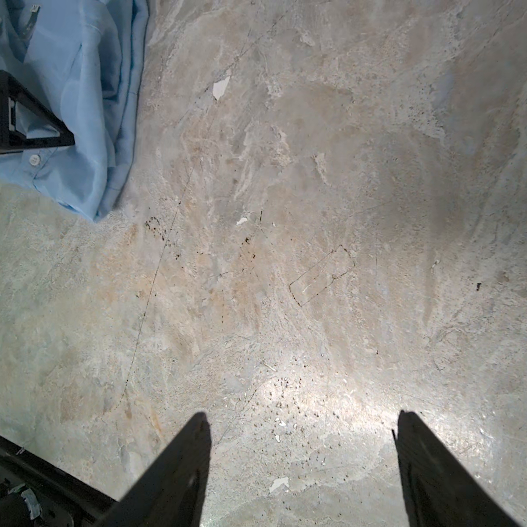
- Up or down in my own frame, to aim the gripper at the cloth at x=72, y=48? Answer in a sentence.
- The gripper should go up.
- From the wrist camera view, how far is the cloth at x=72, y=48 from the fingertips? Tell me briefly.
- 38.2cm away.
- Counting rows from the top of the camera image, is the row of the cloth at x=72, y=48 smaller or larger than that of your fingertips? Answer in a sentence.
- The row number is smaller for the cloth at x=72, y=48.
